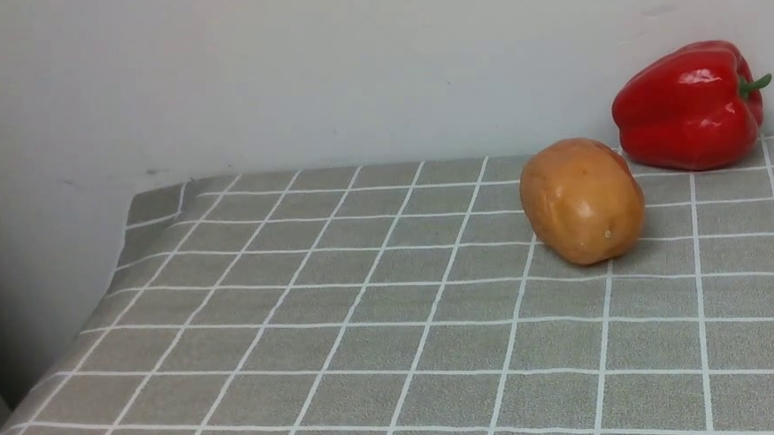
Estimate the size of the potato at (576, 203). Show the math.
Actual size ≈ 5.5 cm
Endpoints: (532, 226), (631, 177)
Apparent size = √((631 - 532)² + (226 - 177)²) = 110 px
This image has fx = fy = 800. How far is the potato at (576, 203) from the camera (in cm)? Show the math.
Depth = focal length × actual size / apparent size = 800 × 5.5 / 110 = 40.0 cm
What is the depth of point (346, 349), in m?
0.381
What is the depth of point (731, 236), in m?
0.417
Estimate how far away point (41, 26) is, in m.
0.503
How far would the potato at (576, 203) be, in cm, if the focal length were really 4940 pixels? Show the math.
Depth = focal length × actual size / apparent size = 4940 × 5.5 / 110 = 247.0 cm
